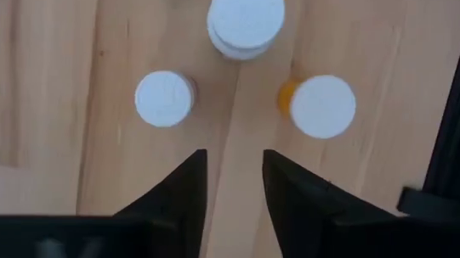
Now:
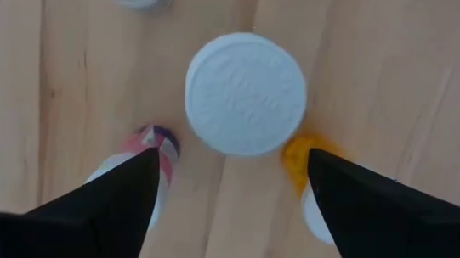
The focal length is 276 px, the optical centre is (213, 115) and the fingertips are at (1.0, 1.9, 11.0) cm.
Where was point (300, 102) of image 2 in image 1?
[281, 16]
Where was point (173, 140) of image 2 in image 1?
[194, 82]
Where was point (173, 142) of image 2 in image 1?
[195, 83]
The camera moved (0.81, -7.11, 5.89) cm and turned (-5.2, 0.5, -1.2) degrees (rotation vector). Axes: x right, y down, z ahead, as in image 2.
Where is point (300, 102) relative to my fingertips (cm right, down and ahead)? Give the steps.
In image 1: (281, 16)
Lens distortion: small
Without the rotation = (281, 16) rotated by (5.2, -0.5, 1.2) degrees = (283, -12)
Shift in y = -12 - 102 = -114 px
Pixels from centre = -12 - 115 = -127 px
Depth = (focal length * move down - pixels from centre * move ahead) / shift = (276 * (-7.11) - (-127) * 5.89) / (-114) = (-1962.36 - (-748.03)) / (-114) = -1214.33 / (-114) = 10.7 cm
Right of the camera = (x - centre x) * depth / focal length = (300 - 213) * 10.7 / 276 = 3.4 cm
Down from the camera = (y - centre y) * depth / focal length = (102 - 115) * 10.7 / 276 = -0.5 cm
From the fingertips = (right, down, depth) - fingertips = (3.4, -0.5, 10.7) - (1.0, 1.9, 11.0) = (2.4, -2.4, -0.3) cm
Between the fingers? no
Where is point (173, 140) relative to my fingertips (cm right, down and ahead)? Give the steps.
In image 1: (194, 82)
Lens distortion: small
Without the rotation = (194, 82) rotated by (5.2, -0.5, 1.2) degrees = (192, 56)
Shift in y = 56 - 140 = -84 px
Pixels from centre = 56 - 115 = -59 px
Depth = (focal length * move down - pixels from centre * move ahead) / shift = (276 * (-7.11) - (-59) * 5.89) / (-84) = (-1962.36 - (-347.51)) / (-84) = -1614.85 / (-84) = 19.2 cm
Right of the camera = (x - centre x) * depth / focal length = (173 - 213) * 19.2 / 276 = -2.8 cm
Down from the camera = (y - centre y) * depth / focal length = (140 - 115) * 19.2 / 276 = 1.7 cm
From the fingertips = (right, down, depth) - fingertips = (-2.8, 1.7, 19.2) - (1.0, 1.9, 11.0) = (-3.8, -0.2, 8.2) cm
Between the fingers? no
